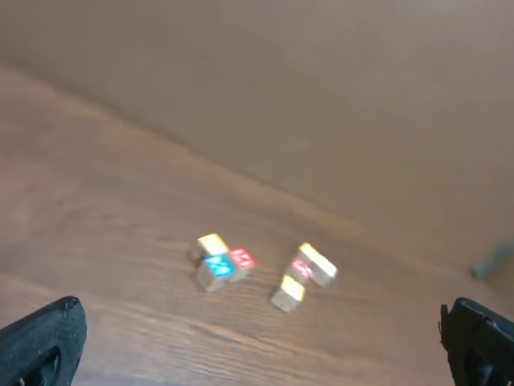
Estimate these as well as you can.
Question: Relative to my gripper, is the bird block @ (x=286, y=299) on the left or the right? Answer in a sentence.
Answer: I'm going with right.

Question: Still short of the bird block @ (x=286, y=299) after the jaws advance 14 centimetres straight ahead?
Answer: Yes

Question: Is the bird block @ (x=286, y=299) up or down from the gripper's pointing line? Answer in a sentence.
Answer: It's down.

